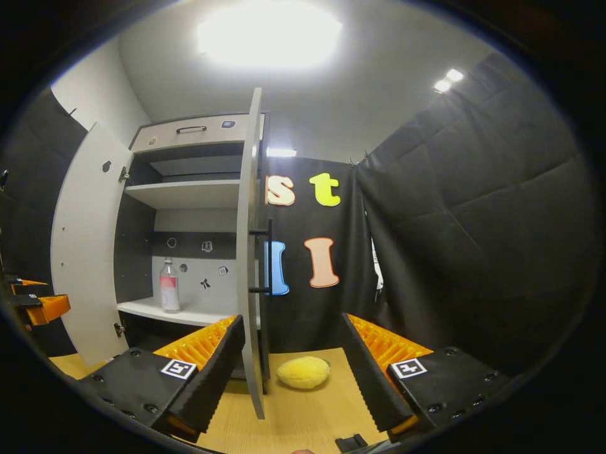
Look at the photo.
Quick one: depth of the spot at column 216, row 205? 27.7 in from the camera.
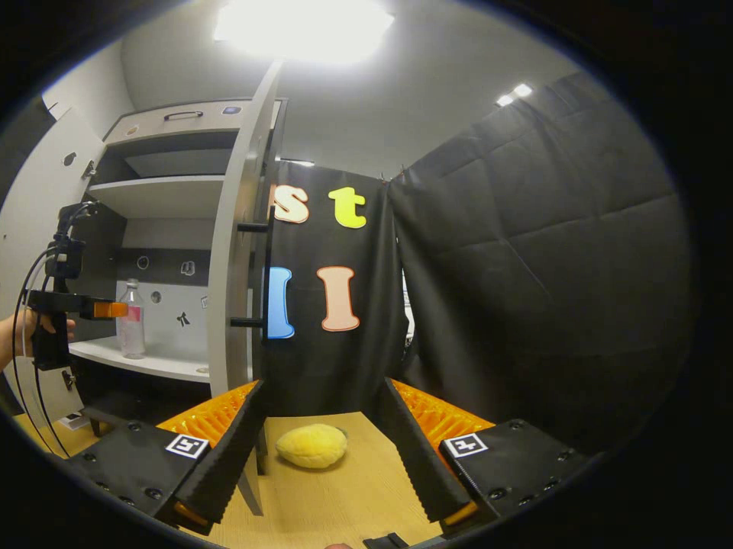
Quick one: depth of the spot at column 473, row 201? 32.5 in from the camera.
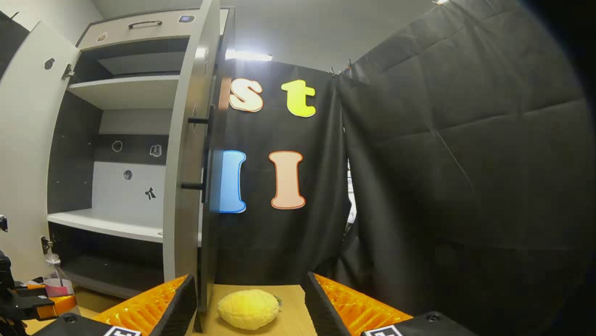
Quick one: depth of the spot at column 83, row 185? 21.5 in from the camera.
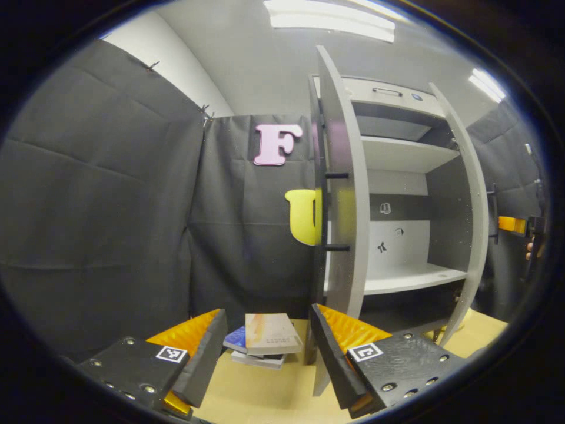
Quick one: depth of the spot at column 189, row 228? 39.5 in from the camera.
